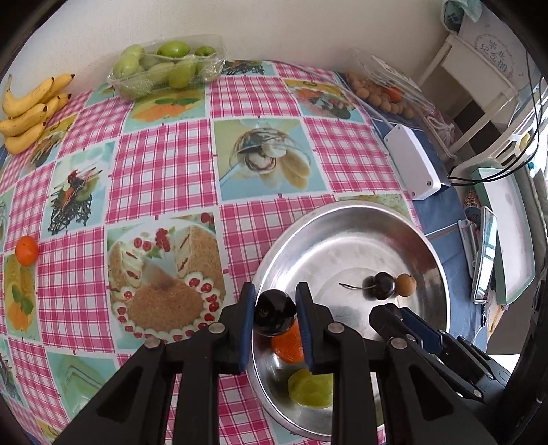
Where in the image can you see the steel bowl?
(346, 212)

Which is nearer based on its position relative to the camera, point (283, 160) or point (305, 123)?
point (283, 160)

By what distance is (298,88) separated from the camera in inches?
11.34

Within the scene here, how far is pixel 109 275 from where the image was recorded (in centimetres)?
15.0

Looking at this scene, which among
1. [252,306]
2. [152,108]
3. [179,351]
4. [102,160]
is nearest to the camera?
[179,351]

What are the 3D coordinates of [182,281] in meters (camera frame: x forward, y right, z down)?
(0.166, -0.078, 0.039)

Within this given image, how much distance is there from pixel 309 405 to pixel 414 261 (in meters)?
0.190

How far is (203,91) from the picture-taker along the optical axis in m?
0.247

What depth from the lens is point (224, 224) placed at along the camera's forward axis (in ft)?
0.619

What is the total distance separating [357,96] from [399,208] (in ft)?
0.809

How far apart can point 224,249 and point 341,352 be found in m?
0.139

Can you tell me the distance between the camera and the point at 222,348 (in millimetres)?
71

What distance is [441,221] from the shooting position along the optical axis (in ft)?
0.855

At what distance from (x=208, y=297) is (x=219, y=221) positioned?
0.228 ft

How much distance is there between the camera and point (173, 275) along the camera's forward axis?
0.165 meters

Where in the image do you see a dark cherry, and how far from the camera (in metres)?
(274,313), 0.110 metres

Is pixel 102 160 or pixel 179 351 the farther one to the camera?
pixel 102 160

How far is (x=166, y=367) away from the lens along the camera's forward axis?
62mm

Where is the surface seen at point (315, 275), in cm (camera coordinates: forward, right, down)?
(18.9, 3.9, 3.7)
